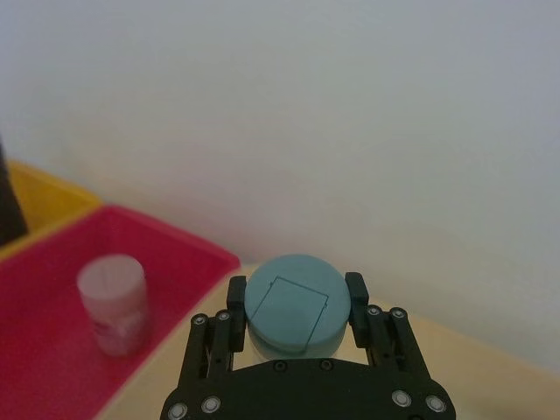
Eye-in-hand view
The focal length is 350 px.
The surface at (32, 22) sits forty centimetres from the camera.
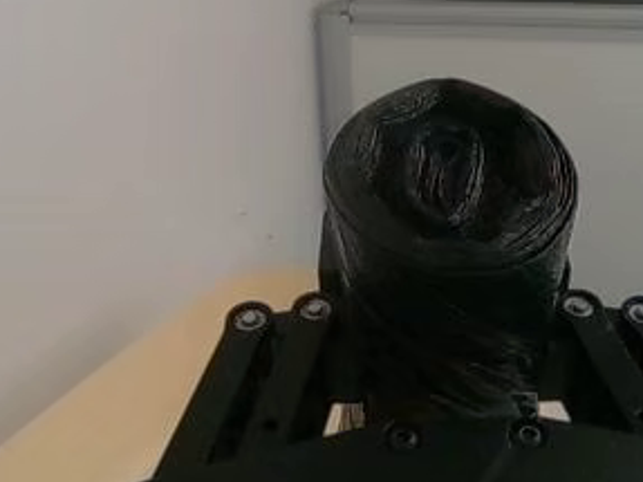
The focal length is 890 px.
The surface at (189, 252) sits seventy-three centimetres from the camera.
